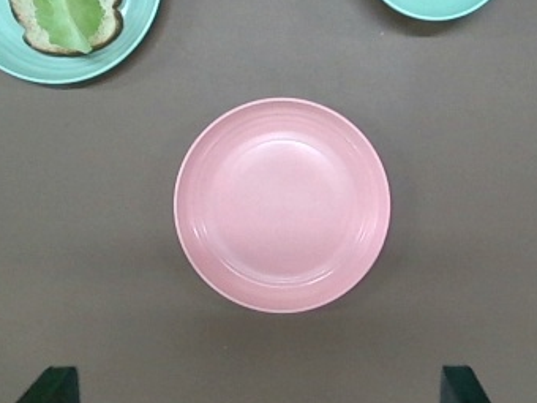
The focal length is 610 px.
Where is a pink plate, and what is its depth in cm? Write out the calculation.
Position in the image: (283, 204)
Opposite edges: (174, 206), (390, 206)
Size in pixels = 390 - 174 = 216 px
Real size ≈ 19.8 cm
Depth = focal length × real size / size in pixels = 610 × 19.8 / 216 = 55.9 cm
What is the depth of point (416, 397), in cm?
59.3
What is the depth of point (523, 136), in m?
0.581
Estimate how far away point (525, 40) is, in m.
0.577
